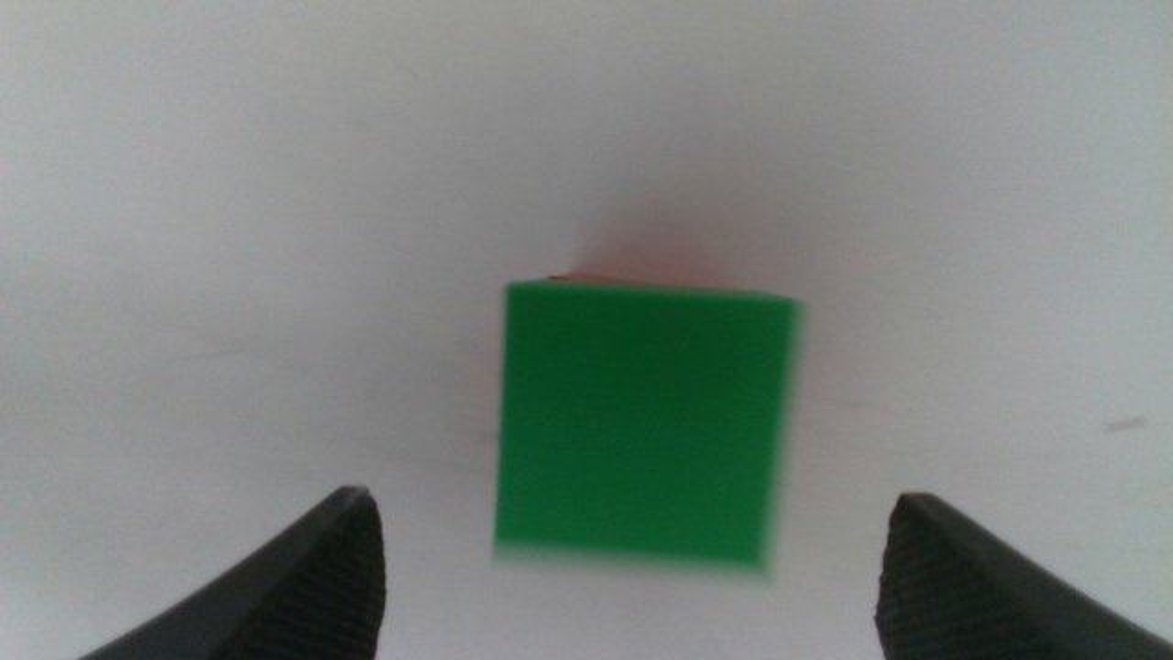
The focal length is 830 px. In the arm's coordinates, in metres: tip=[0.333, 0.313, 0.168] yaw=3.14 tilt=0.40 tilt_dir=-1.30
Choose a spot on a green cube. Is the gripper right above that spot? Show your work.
Green cube: pixel (646, 422)
Going straight down, the gripper lands at: (646, 498)
Error right in the image ~ 0.000 m
Error up in the image ~ 0.015 m
Image right, in the arm's axes = (cos(yaw), sin(yaw)) = (cos(3.14), sin(3.14)) = (-1.000, 0.002)
Image up, in the arm's axes = (-sin(yaw), cos(yaw)) = (-0.002, -1.000)
Move = error right * image right + error up * image up = 0.000 * (-1.000, 0.002) + 0.015 * (-0.002, -1.000) = (0.000, -0.015) m
Goal = tip + move = (0.333, 0.313) + (0.000, -0.015) = (0.333, 0.298) m
Length of the move = sqrt(0.000**2 + (-0.015)**2) = 0.015 m
Lined up (within 0.02 m)? 0.015 < 0.02, so yes
